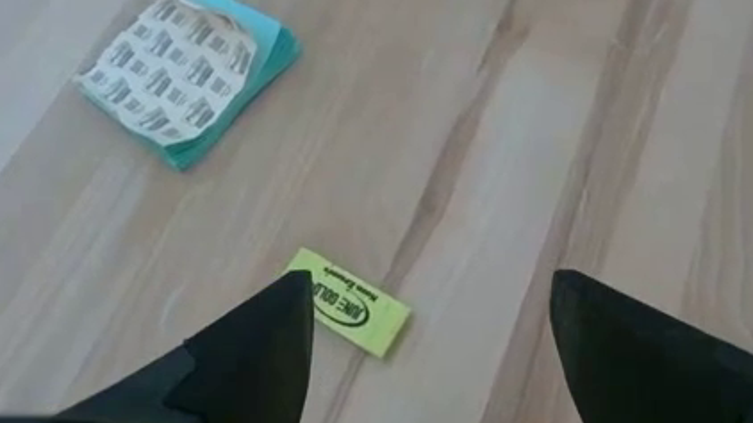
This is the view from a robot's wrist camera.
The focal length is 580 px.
[request] Jaw opening for the patterned pack?
[reply] Approximately 2.9 inches.
[request] What's the z-distance of the patterned pack from the camera?
[reply] It's about 10.0 inches away.
